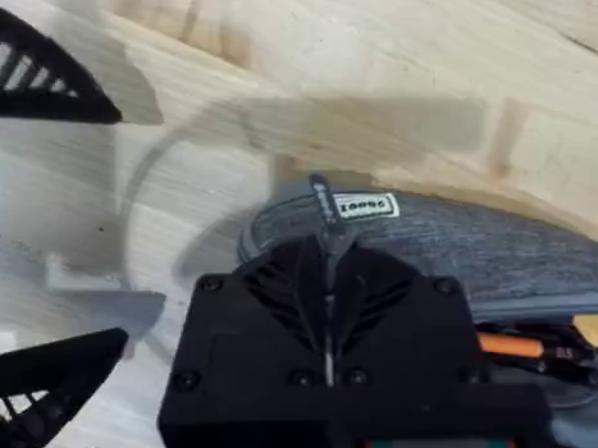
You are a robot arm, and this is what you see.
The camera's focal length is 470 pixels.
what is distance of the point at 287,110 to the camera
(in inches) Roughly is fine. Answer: 10 in
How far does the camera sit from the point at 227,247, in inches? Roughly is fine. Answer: 11 in
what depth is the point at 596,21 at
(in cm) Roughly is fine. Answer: 26 cm
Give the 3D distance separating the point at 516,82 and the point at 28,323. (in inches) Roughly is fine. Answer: 12 in
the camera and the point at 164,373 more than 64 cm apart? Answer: No
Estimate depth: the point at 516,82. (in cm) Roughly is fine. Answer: 27 cm
